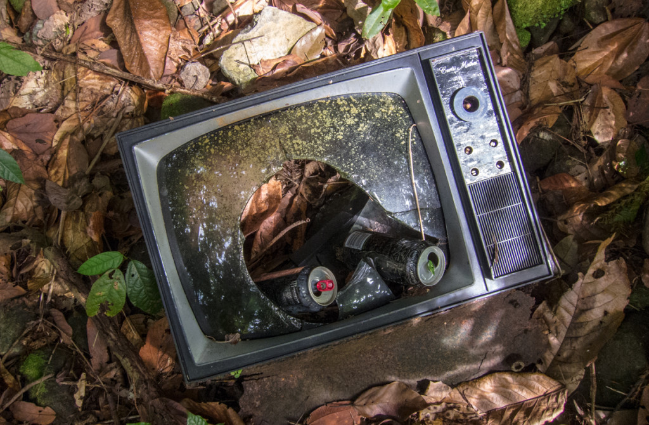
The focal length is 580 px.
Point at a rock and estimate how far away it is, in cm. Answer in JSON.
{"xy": [263, 43], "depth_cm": 92.6}
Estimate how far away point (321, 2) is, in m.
0.965
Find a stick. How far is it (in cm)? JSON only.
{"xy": [119, 74], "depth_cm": 91.7}
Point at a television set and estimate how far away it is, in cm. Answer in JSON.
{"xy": [383, 166], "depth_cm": 72.0}
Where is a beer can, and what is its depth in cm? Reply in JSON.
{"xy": [398, 258], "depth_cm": 68.9}
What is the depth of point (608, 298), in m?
0.865
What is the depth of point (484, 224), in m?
0.699
